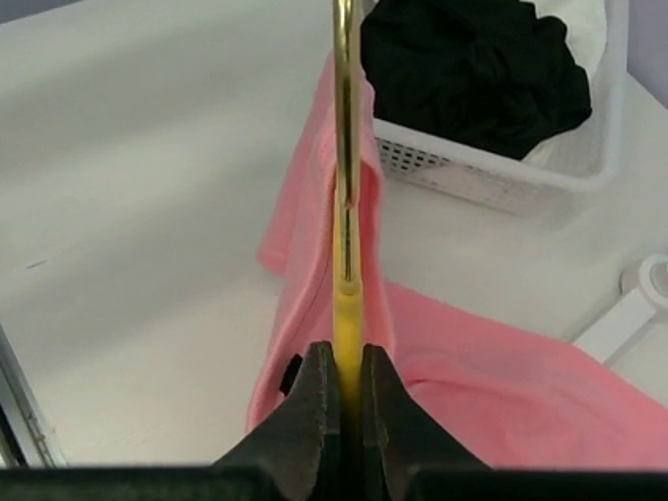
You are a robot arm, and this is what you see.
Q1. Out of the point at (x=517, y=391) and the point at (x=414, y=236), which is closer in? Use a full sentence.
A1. In this photo, of the point at (x=517, y=391) and the point at (x=414, y=236), the one closer to the camera is the point at (x=517, y=391).

